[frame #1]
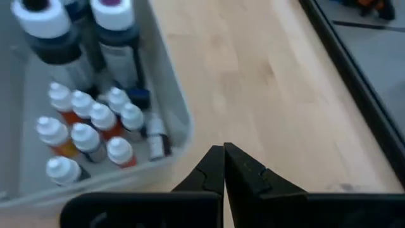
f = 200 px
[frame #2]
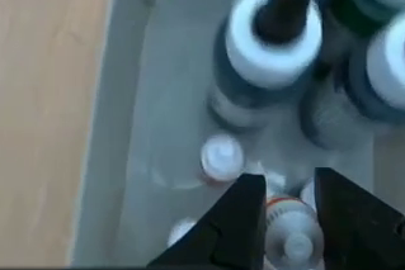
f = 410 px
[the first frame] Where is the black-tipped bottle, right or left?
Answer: left
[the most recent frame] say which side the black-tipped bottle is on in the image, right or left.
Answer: right
